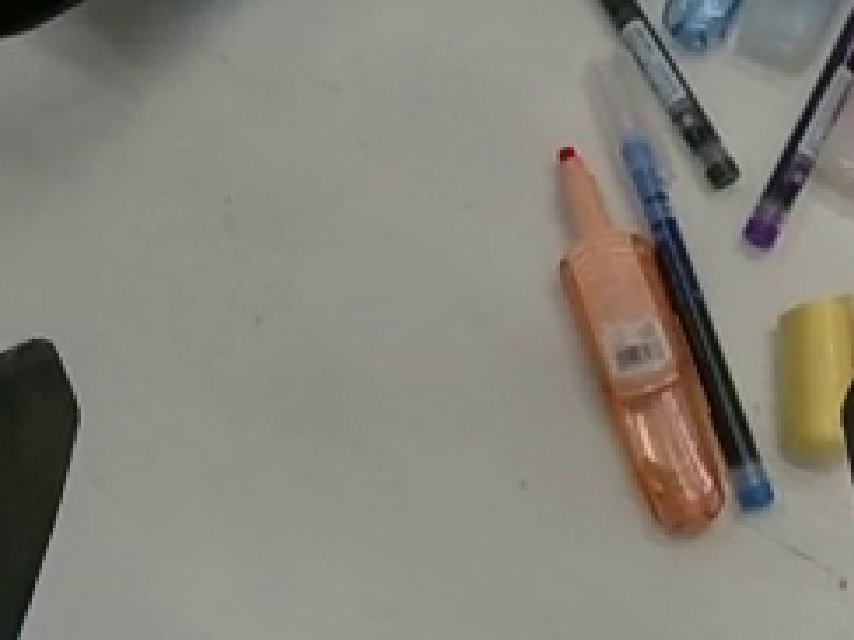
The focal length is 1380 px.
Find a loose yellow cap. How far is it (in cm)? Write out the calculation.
Pixel: (817, 375)
Opposite edges: (820, 299), (820, 466)
Size in pixels = 466 - 299 = 167 px
Actual size ≈ 4.5 cm
Depth = focal length × actual size / size in pixels = 1380 × 4.5 / 167 = 37.2 cm
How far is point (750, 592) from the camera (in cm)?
36.6
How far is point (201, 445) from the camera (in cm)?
40.3
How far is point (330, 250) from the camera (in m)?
0.417
